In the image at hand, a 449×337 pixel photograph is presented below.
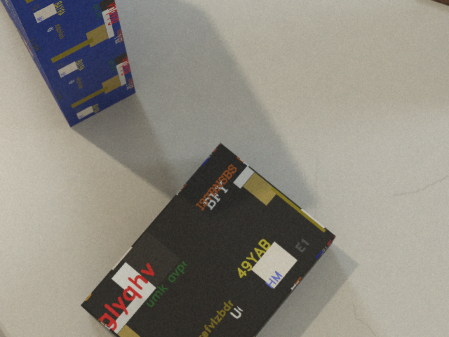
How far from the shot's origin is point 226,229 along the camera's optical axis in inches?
18.94

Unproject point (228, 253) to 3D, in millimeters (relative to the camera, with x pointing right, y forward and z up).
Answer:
(2, 479, -35)

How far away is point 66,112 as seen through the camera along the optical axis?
1.623ft

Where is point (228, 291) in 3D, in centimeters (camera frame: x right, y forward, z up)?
(0.2, 47.5, -5.1)

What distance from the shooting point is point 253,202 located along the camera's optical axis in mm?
484

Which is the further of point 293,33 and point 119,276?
point 293,33

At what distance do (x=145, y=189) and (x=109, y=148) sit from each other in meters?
0.025

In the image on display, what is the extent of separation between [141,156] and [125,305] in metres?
0.074

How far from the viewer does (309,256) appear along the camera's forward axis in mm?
479

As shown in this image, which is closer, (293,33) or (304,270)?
(304,270)

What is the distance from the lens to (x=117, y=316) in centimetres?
47.2

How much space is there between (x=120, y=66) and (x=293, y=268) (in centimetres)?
11.0

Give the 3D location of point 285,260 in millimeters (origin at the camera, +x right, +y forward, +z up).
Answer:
(25, 478, -38)

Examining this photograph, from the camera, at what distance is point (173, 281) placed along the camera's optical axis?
47.6cm

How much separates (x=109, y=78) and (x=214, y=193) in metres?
0.065

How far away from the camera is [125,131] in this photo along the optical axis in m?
0.517

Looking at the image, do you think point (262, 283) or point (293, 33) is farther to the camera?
point (293, 33)

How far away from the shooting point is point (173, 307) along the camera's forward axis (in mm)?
474

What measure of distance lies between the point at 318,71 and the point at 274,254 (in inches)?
3.71

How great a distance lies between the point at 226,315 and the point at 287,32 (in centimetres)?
13.7

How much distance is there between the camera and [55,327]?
1.631ft
